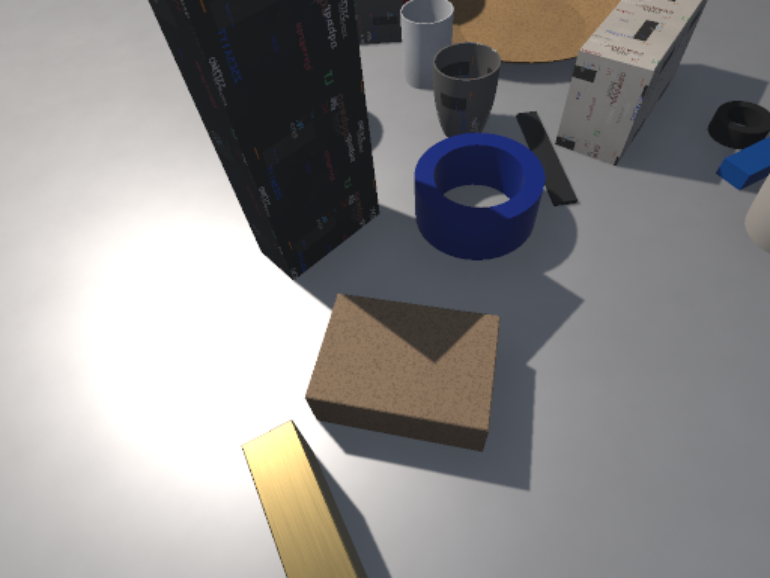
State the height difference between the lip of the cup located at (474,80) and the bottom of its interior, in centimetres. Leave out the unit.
6.8

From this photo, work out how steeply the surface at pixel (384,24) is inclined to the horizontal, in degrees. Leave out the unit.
90

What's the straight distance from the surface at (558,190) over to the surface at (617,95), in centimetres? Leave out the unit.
9.1

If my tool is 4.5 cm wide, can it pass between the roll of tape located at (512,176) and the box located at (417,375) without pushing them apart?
Yes.

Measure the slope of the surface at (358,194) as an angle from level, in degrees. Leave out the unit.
90

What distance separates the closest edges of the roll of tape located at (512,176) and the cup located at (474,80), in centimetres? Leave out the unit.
3.8

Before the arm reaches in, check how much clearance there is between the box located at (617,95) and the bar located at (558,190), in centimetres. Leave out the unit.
0.5

